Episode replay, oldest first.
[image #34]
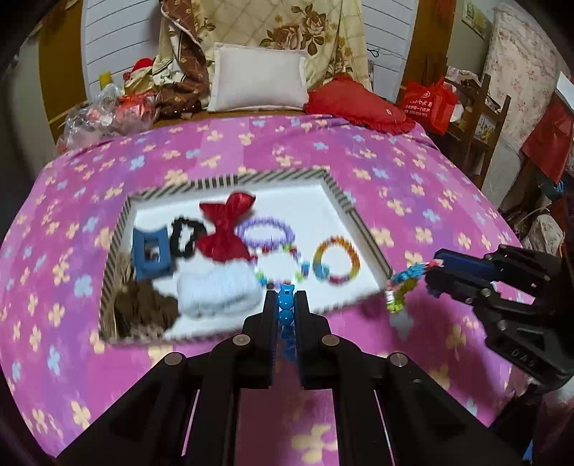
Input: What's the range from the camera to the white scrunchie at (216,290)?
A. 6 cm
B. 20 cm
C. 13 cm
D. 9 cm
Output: B
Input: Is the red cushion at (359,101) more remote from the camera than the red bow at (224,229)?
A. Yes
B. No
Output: A
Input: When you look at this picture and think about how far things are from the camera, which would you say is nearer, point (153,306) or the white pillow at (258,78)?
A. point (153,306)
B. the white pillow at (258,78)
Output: A
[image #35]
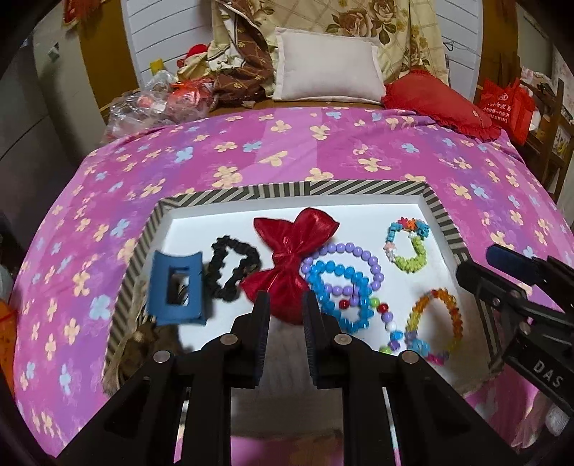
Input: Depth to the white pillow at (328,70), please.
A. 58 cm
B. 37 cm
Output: A
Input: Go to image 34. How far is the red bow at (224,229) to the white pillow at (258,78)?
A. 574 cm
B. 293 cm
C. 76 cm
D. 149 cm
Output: C
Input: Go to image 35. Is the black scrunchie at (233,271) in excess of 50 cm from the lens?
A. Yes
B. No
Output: B
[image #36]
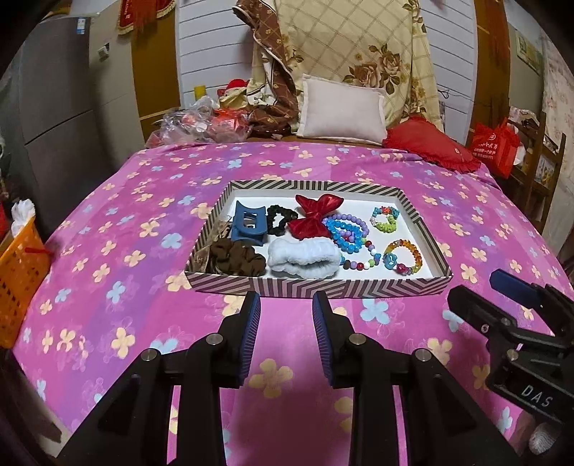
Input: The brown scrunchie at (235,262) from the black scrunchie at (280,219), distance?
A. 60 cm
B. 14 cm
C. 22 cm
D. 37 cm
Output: B
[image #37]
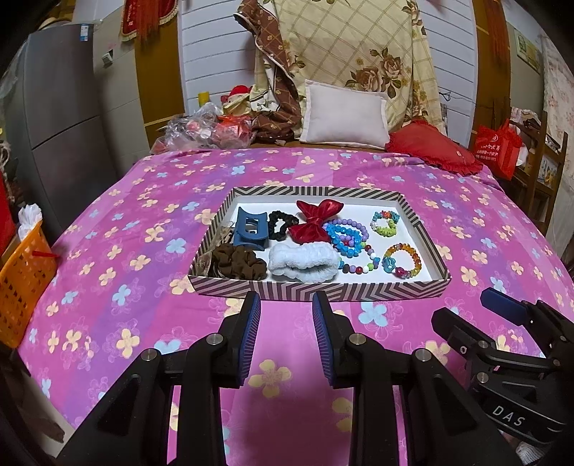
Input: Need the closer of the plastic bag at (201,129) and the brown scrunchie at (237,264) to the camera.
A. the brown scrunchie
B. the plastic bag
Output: A
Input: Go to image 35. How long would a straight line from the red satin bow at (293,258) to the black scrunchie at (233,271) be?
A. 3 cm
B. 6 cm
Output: B
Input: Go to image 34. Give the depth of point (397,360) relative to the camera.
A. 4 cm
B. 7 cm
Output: B
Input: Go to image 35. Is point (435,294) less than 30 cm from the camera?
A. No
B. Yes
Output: B
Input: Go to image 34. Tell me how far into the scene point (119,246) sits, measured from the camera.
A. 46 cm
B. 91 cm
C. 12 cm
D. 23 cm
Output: D
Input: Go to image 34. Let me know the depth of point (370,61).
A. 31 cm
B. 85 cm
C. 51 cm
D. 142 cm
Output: B
